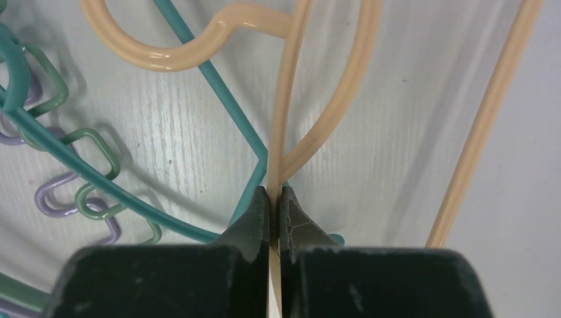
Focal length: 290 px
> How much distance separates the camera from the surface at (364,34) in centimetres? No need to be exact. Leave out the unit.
15
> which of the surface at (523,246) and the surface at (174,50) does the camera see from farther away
surface at (523,246)
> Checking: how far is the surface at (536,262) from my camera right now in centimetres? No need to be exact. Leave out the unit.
20
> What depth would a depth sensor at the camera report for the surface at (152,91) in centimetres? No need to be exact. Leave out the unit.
16
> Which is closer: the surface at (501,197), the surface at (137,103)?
surface at (137,103)
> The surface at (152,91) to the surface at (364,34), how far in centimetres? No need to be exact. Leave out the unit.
12
